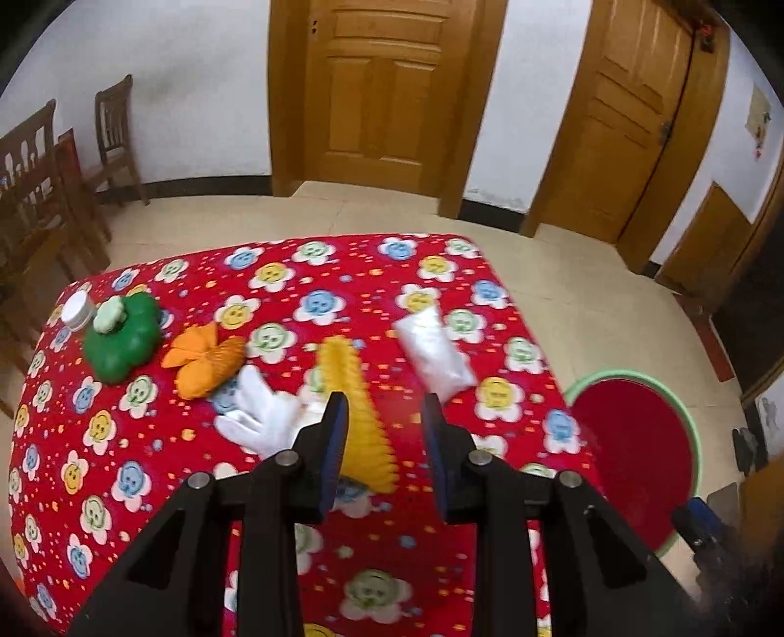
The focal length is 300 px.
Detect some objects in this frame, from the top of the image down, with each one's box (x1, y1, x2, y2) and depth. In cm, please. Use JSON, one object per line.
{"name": "white plastic packet", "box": [393, 305, 477, 403], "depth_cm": 19.3}
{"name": "yellow corn toy", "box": [318, 336, 398, 493], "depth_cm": 14.2}
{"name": "white plush toy", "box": [214, 365, 325, 458], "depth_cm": 14.4}

